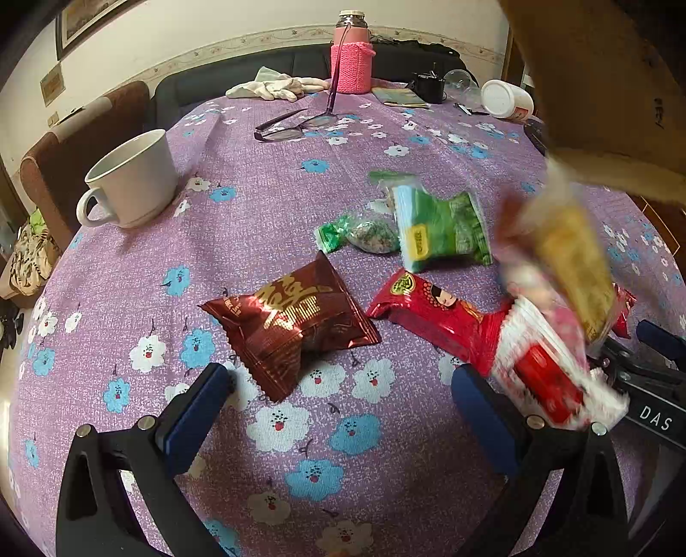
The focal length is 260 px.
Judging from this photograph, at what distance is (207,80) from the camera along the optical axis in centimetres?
94.0
